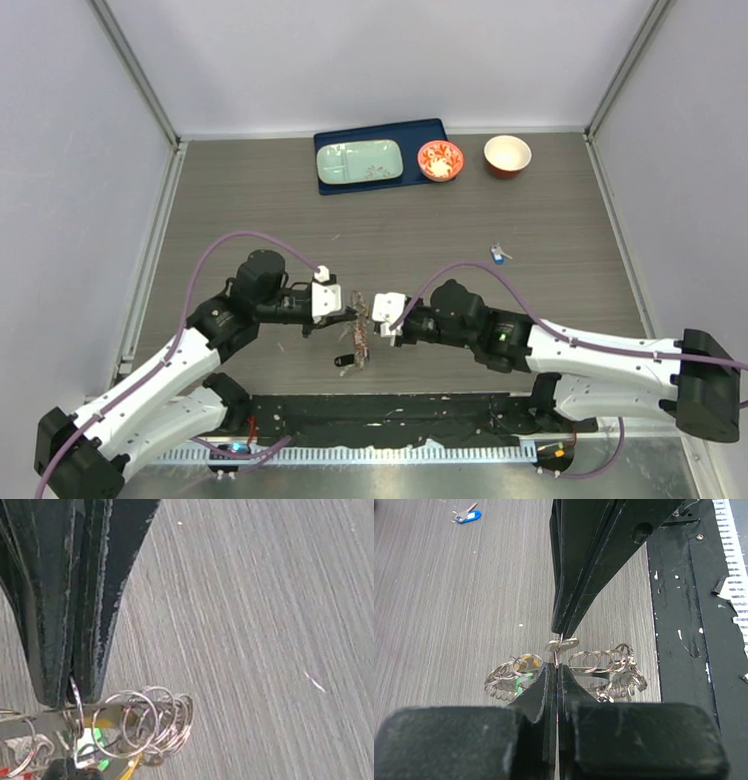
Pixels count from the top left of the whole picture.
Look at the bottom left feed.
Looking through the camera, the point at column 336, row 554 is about 0.520 meters away.
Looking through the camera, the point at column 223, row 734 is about 0.378 meters away.
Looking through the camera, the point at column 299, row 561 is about 0.491 meters away.
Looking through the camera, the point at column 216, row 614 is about 0.421 meters away.
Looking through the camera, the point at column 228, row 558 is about 0.452 meters away.
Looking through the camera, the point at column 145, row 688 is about 0.361 meters away.
